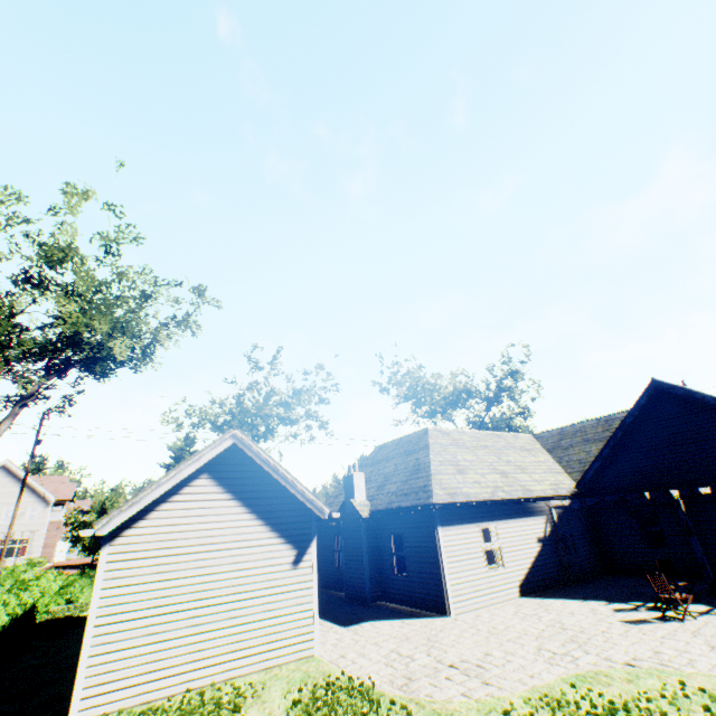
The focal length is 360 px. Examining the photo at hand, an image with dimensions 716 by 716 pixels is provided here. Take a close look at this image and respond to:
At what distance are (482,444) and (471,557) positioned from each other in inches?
345

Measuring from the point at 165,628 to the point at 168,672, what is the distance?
33.3 inches

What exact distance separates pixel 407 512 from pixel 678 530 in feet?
37.2

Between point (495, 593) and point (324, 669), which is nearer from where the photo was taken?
point (324, 669)

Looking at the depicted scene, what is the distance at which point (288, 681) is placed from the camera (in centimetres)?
786

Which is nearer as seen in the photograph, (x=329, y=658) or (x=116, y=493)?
(x=329, y=658)

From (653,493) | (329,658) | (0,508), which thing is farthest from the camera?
(0,508)

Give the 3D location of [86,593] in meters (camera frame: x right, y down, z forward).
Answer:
(-16.10, 13.98, 21.25)

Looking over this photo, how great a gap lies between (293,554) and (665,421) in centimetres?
1656

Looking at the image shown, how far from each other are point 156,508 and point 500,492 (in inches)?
508

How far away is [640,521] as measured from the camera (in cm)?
1997

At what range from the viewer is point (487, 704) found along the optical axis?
6.27 meters

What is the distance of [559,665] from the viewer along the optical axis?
753cm

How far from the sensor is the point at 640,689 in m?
6.31

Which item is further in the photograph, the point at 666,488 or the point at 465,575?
the point at 666,488

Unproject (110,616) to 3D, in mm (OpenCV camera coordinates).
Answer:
(-5286, 5525, 7637)

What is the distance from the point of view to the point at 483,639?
9406mm

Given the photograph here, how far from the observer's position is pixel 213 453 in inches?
373

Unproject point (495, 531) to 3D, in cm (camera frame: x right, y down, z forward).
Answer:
(547, 694, 1428)

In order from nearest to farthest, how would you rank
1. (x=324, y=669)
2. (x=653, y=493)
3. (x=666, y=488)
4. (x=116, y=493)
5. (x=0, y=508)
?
1. (x=324, y=669)
2. (x=653, y=493)
3. (x=666, y=488)
4. (x=116, y=493)
5. (x=0, y=508)

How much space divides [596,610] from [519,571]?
10.4ft

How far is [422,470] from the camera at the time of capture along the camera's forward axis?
53.0 ft

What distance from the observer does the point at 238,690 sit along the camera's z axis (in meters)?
7.52
